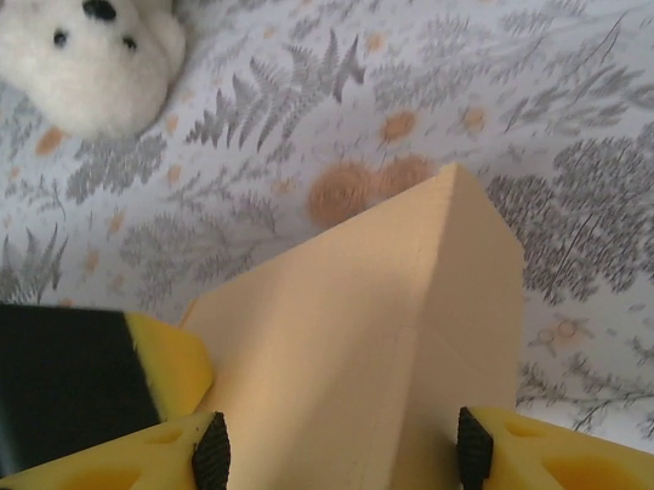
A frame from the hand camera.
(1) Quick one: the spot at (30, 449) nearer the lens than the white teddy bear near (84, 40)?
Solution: Yes
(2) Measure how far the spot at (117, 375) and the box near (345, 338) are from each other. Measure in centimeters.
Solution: 5.8 centimeters
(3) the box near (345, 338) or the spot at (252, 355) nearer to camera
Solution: The box near (345, 338)
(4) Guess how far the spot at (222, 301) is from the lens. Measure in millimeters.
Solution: 199 millimeters
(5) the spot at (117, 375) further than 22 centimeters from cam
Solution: No
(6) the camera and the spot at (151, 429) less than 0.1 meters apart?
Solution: Yes
